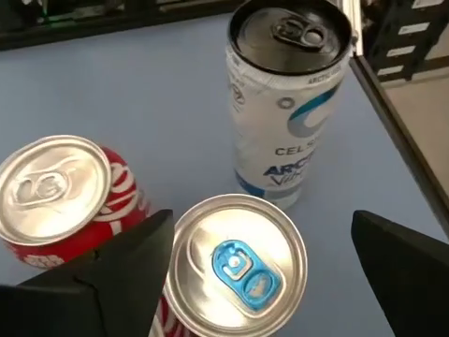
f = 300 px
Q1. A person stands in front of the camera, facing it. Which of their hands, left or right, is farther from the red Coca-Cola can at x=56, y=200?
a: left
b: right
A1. a

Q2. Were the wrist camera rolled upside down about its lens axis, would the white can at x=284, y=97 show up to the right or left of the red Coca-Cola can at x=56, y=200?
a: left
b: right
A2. a

